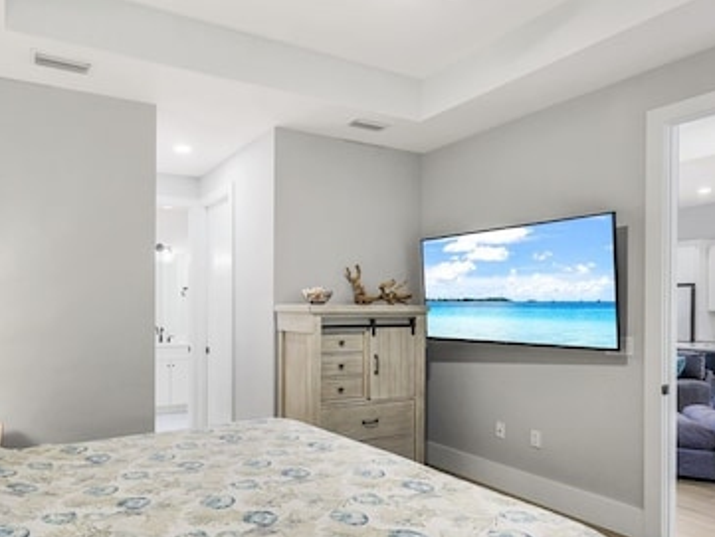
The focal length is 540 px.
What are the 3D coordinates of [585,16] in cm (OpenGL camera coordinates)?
(106, 119, -294)

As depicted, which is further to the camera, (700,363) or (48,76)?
(700,363)

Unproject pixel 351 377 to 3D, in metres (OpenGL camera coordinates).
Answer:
(-0.06, -0.73, -3.56)

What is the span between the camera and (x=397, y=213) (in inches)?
176

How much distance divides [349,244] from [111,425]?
7.03ft

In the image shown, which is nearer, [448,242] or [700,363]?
[448,242]

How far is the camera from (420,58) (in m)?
3.51

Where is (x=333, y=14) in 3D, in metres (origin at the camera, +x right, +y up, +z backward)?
(-0.15, 1.31, -2.94)

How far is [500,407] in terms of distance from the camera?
3922 millimetres

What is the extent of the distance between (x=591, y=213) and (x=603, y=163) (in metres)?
0.28

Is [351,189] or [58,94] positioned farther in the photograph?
[351,189]

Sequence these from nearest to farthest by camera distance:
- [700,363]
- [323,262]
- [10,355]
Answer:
[10,355] → [323,262] → [700,363]

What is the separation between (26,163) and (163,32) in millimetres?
1040

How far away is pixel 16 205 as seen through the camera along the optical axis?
274 cm

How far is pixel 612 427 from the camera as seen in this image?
3313mm

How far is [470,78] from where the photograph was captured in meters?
3.51

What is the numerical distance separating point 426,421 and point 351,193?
75.1 inches

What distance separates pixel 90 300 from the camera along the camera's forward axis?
2.95 m

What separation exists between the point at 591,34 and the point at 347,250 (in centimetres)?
198

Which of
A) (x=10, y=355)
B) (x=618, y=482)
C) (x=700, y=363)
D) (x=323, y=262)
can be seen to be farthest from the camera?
(x=700, y=363)

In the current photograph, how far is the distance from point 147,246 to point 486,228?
235cm

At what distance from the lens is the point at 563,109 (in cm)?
367

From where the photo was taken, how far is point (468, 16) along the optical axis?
10.1ft
